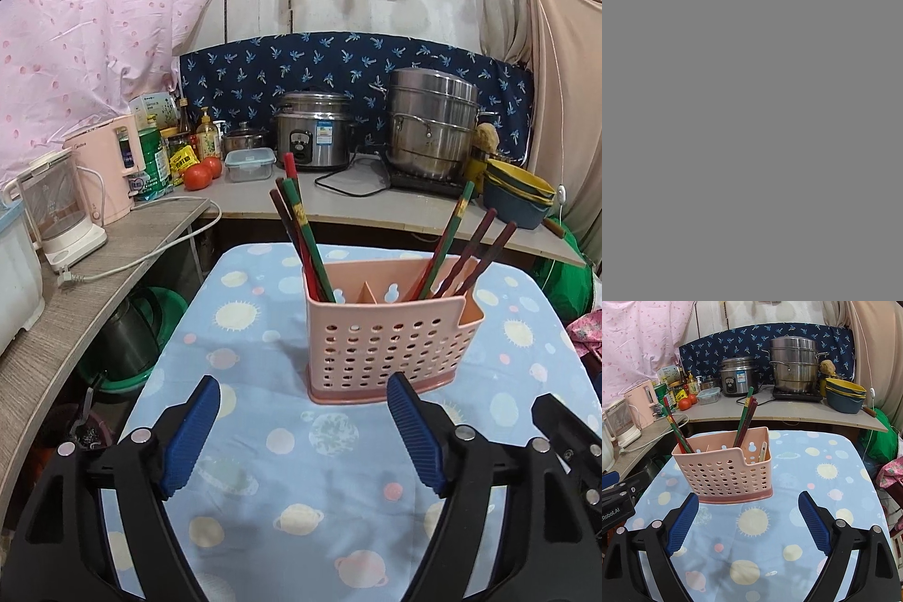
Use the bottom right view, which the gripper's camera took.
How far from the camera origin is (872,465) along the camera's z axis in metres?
0.716

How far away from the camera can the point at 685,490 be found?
0.354m

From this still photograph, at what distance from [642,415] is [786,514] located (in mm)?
809

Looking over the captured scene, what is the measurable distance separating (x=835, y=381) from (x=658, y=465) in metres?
1.094

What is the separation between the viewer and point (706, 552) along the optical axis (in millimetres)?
218

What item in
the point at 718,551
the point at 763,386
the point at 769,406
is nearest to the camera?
the point at 718,551

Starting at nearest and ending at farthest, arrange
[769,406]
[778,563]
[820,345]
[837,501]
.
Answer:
1. [778,563]
2. [837,501]
3. [769,406]
4. [820,345]

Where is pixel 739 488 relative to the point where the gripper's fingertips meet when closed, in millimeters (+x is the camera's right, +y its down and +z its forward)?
(-25, 35, 160)

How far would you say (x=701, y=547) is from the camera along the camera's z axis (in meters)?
0.226

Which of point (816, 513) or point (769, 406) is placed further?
point (769, 406)

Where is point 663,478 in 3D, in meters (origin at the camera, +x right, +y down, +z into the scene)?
(-0.291, 0.087, 0.397)

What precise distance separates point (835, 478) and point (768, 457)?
20.3cm

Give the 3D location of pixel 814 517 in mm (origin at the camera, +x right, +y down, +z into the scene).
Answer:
(42, 44, 83)

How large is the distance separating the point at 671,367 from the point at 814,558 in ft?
4.743

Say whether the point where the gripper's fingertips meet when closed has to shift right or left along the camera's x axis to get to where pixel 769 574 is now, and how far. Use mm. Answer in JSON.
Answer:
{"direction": "right", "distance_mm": 34}

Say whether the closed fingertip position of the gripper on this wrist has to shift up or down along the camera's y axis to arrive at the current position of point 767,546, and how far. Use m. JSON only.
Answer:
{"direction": "down", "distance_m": 0.134}

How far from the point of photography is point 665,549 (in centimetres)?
5.3

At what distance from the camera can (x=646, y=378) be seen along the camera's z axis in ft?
2.324

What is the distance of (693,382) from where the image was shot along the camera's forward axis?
3.133 feet

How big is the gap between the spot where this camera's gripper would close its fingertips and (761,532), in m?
0.168

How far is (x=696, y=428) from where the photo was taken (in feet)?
2.645

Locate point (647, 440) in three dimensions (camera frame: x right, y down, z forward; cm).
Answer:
(-44.5, -5.1, 49.4)

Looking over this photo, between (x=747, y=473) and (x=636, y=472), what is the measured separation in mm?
626

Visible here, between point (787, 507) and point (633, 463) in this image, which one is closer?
point (787, 507)

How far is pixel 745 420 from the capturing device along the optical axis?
0.231 m

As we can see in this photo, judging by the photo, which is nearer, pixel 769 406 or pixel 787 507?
pixel 787 507

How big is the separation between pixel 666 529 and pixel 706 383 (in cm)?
113.4
